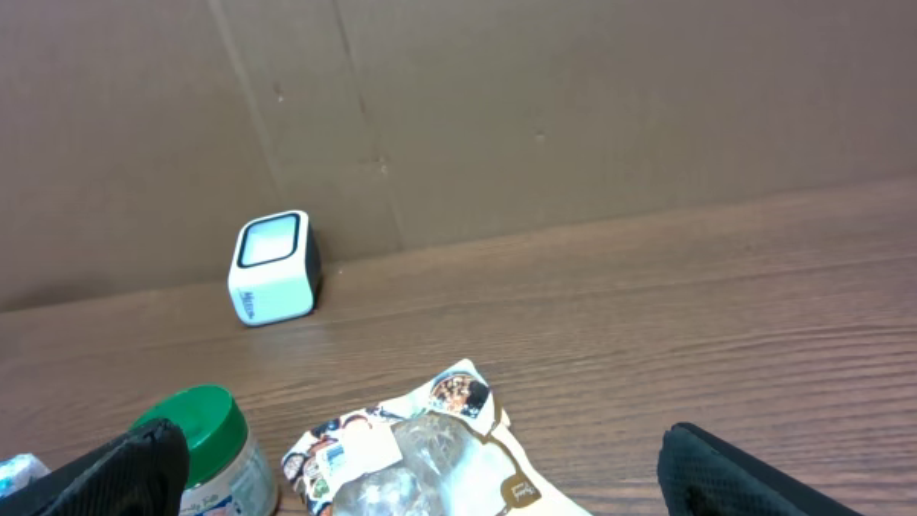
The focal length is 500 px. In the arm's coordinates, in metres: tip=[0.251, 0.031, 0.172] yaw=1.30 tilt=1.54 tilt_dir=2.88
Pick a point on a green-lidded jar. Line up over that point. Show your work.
Green-lidded jar: at (228, 503)
Spot straight below the gripper: below the image
Gap right in the image: about -0.151 m
Gap up in the image: about 0.122 m
Image right, in the arm's axes = (cos(yaw), sin(yaw)) = (cos(1.30), sin(1.30)) = (0.267, 0.964)
Image up, in the arm's axes = (-sin(yaw), cos(yaw)) = (-0.964, 0.267)
Move = gap right * image right + gap up * image up = -0.151 * (0.267, 0.964) + 0.122 * (-0.964, 0.267) = (-0.158, -0.113) m
Target = tip + move = (0.251, 0.031) + (-0.158, -0.113) = (0.093, -0.082) m
Distance to move = sqrt((-0.158)^2 + (-0.113)^2) = 0.194 m
Lined up to begin with (within 0.02 m)? 0.194 >= 0.02, so no
